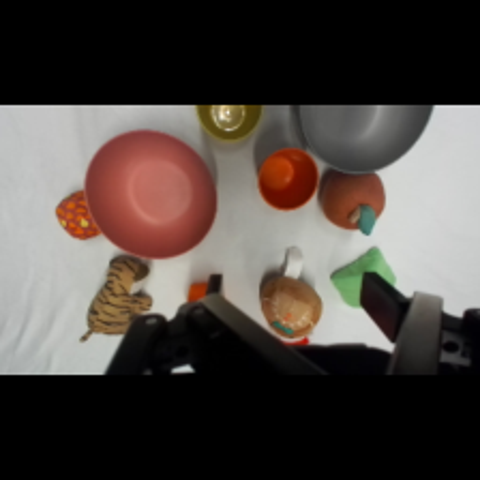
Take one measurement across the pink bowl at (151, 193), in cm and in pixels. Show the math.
Actual size ≈ 17.4 cm
Opposite edges: (150, 131), (150, 258)
Apparent size = 258 - 131 = 127 px
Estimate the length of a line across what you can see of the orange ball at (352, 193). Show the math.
Actual size ≈ 7.6 cm
Opposite edges: (352, 174), (352, 228)
Apparent size = 228 - 174 = 54 px
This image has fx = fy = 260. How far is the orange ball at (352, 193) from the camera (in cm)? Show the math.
Distance = focal length × actual size / apparent size = 260 × 7.6 / 54 = 36.6 cm
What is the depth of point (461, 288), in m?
0.507
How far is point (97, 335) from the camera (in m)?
0.488
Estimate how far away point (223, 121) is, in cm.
37.5
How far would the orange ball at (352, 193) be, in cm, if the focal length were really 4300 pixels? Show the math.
Distance = focal length × actual size / apparent size = 4300 × 7.6 / 54 = 605.2 cm
